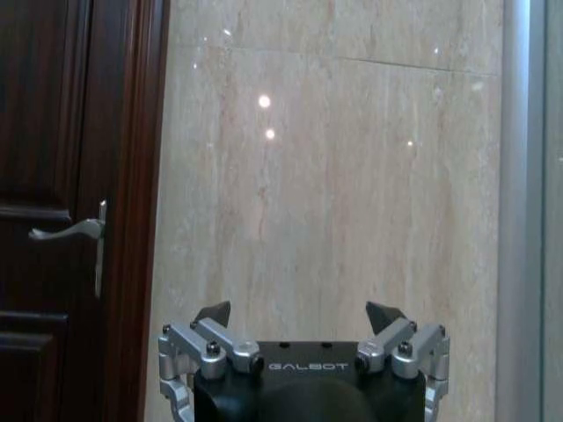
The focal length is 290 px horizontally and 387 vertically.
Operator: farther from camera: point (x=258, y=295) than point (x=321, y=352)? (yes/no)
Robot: Yes.
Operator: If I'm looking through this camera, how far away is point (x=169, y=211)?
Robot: Around 40.4 cm.
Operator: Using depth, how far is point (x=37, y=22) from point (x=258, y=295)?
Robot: Around 54.2 cm.
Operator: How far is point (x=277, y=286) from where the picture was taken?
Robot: Around 40.2 cm.
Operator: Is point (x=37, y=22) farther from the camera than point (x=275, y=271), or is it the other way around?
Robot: Point (x=37, y=22).
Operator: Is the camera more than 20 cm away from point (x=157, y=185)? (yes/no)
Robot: Yes.
